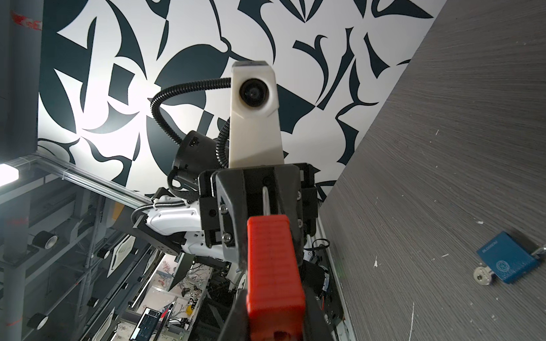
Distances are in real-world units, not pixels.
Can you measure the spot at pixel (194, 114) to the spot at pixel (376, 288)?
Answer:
Straight line: 25.2 in.
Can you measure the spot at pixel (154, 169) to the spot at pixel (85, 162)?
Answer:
Straight line: 9.2 in.
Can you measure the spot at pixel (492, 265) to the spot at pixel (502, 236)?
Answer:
Straight line: 1.2 in.
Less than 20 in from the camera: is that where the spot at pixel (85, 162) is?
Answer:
no
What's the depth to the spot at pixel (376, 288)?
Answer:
Around 14.8 in.
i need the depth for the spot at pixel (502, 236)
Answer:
About 9.1 in.
